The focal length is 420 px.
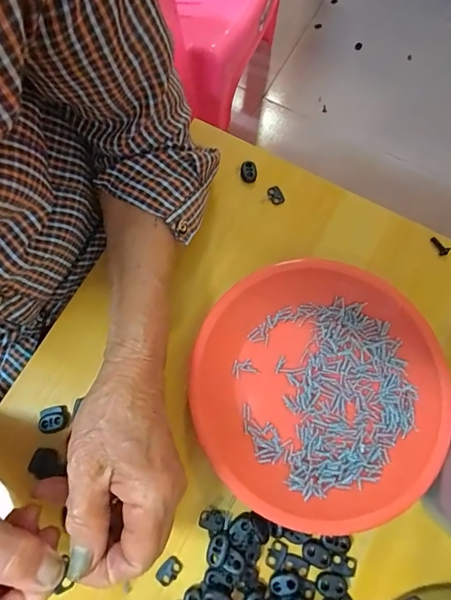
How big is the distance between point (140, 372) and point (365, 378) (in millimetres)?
185

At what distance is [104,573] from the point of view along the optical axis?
0.842 ft

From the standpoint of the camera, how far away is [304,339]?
355mm

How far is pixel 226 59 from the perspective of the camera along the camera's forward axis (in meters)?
0.777

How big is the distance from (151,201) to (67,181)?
0.237 ft

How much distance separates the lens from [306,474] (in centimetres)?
33.3

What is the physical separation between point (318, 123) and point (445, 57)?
0.446 metres

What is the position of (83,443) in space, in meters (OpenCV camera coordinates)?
(-0.084, 0.083, 0.253)

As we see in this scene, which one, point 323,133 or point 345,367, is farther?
point 323,133

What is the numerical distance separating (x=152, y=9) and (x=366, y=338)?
28.5 centimetres

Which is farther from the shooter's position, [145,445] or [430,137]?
[430,137]

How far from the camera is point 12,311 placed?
31.4cm

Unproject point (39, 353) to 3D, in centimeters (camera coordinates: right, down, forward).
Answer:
(-16.2, 4.5, 36.5)

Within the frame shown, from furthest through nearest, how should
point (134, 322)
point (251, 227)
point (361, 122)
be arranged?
point (361, 122), point (251, 227), point (134, 322)

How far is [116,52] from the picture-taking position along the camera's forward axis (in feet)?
0.722

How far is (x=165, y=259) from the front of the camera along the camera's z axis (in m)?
0.308

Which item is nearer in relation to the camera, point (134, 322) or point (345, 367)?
point (134, 322)

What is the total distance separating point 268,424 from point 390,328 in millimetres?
125

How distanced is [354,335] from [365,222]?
0.351 ft

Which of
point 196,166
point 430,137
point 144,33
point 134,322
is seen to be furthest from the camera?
point 430,137

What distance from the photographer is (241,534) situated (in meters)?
0.323

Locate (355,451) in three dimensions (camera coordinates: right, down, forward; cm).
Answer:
(9.9, 11.4, 33.7)

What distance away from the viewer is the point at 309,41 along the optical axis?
1.018 metres
